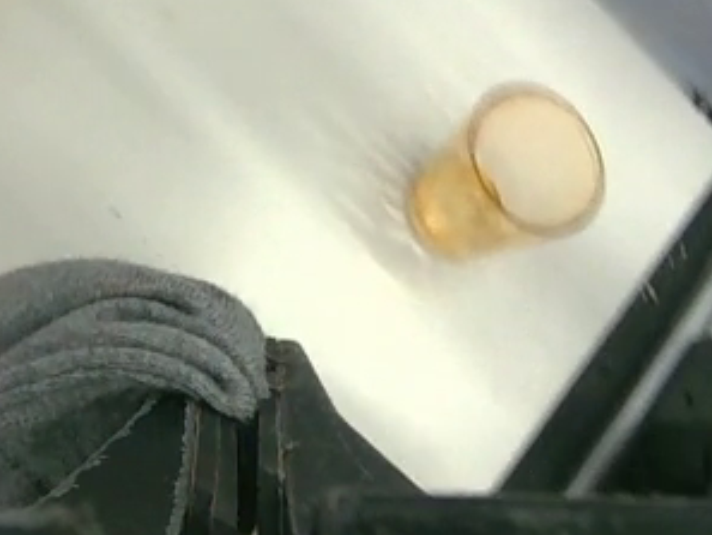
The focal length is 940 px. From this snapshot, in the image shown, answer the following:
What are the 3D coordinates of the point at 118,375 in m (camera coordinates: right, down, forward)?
(-0.031, 0.014, 0.121)

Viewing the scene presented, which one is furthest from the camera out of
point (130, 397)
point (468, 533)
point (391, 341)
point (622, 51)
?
point (622, 51)

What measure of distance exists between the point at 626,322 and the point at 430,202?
17.0 cm

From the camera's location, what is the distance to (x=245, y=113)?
548mm

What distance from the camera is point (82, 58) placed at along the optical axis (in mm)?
513

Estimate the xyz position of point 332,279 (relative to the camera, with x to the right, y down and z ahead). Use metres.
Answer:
(-0.015, 0.007, 0.544)

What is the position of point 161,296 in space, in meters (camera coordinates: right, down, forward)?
(-0.026, 0.004, 0.125)

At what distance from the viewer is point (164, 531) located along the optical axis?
0.241 feet

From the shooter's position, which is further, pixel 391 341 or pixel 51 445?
pixel 391 341

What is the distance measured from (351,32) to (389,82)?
4.0cm

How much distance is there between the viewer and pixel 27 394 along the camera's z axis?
12.7 centimetres

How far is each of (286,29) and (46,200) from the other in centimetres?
18.6

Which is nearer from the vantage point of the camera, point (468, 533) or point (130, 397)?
point (468, 533)

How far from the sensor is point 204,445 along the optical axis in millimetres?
98

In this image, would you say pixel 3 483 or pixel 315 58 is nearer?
pixel 3 483

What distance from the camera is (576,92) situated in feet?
2.163

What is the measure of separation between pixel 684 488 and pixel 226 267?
0.289 m

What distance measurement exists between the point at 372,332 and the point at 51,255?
0.611 feet

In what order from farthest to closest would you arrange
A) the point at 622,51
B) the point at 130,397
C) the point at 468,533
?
the point at 622,51 → the point at 130,397 → the point at 468,533

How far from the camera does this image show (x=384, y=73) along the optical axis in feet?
1.955

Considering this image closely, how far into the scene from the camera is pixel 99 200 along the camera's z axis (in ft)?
1.631

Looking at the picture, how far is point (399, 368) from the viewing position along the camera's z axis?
1.799ft

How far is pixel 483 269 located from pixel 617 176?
0.440 ft
